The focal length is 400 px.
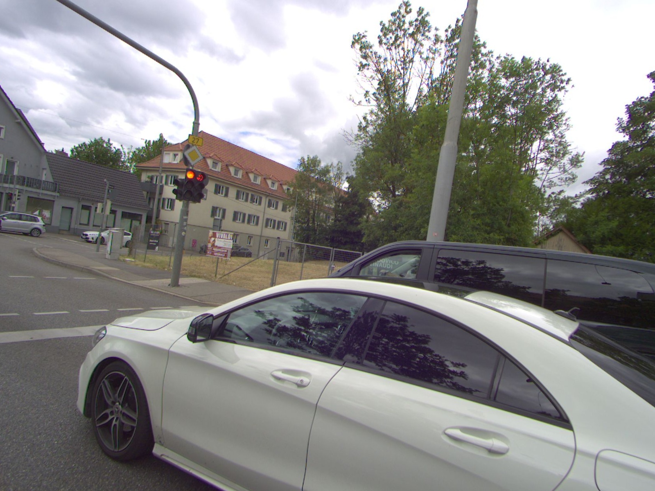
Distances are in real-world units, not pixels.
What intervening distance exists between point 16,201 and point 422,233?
1367 inches

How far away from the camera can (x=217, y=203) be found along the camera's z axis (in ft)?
173

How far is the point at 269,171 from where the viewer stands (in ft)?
213

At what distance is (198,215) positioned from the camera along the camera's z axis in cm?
5062

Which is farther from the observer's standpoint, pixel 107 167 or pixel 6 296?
pixel 107 167

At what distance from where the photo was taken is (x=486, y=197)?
12.6m

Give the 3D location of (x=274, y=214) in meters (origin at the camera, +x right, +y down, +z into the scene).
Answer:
(-8.16, -4.60, 62.78)

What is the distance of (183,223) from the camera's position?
49007 mm

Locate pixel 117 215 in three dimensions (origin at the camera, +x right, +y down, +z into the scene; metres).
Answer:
(-21.55, -2.98, 42.15)

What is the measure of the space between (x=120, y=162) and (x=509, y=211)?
169ft

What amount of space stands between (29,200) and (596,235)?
4618 centimetres

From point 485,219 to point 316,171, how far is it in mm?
33165

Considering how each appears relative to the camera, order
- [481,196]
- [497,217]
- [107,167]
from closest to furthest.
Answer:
[497,217] → [481,196] → [107,167]

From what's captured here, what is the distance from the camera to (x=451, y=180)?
9.47m

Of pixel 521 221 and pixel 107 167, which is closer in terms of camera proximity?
pixel 521 221

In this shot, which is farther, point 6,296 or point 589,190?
point 589,190

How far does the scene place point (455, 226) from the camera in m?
10.9

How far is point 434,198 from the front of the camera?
35.9ft

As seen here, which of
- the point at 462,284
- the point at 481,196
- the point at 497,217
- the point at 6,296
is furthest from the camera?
the point at 481,196

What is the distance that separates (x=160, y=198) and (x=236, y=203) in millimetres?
9497

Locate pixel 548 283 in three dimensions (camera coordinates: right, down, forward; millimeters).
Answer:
(2139, 353, 3845)

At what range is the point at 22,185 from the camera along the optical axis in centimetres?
3497

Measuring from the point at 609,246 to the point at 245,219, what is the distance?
4591cm
